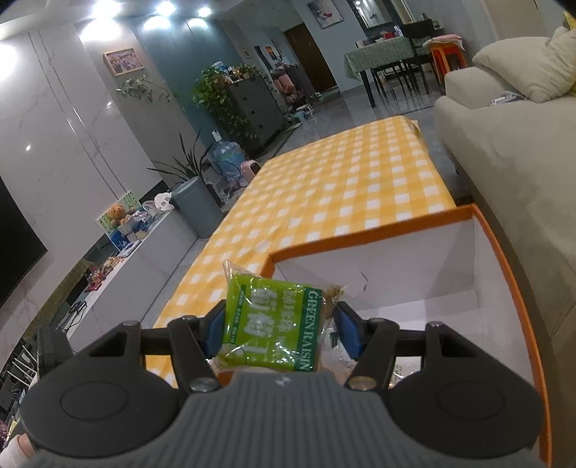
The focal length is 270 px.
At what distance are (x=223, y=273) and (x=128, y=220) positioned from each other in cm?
146.0

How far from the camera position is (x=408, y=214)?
39.5cm

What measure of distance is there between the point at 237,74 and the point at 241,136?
39.10 inches

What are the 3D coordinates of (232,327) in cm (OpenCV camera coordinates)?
(-2.3, 3.7, 11.2)

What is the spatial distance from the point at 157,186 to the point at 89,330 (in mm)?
1308

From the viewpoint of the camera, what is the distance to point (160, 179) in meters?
2.070

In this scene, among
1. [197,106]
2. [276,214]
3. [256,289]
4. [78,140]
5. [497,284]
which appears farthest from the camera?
[197,106]

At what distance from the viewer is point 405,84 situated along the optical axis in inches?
124.55

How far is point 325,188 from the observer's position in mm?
606

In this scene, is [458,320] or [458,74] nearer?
[458,320]

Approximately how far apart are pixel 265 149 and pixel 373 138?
103.80 inches

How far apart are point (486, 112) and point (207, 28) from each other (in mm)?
4095

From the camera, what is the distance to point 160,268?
1.623 meters

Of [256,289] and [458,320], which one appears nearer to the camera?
[256,289]

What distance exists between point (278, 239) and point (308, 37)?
5.261 m

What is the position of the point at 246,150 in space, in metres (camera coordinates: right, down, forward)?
(-0.468, -1.092, 3.077)

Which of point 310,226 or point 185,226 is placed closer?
point 310,226

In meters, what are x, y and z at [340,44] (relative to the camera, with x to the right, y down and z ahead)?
(0.978, -3.502, 3.770)

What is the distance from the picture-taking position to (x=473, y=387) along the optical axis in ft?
0.157

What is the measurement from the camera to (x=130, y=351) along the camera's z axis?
6.6cm

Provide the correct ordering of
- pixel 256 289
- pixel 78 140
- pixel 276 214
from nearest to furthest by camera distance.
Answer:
1. pixel 256 289
2. pixel 276 214
3. pixel 78 140

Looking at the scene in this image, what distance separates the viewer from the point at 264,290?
0.393ft

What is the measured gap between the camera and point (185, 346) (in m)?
0.072
